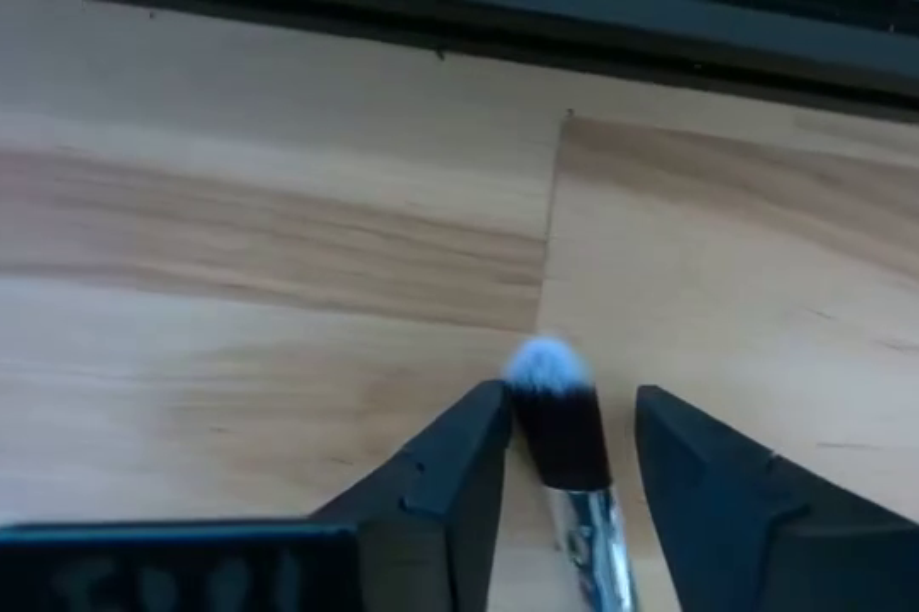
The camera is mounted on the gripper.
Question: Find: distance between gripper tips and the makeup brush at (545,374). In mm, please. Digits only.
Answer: 16

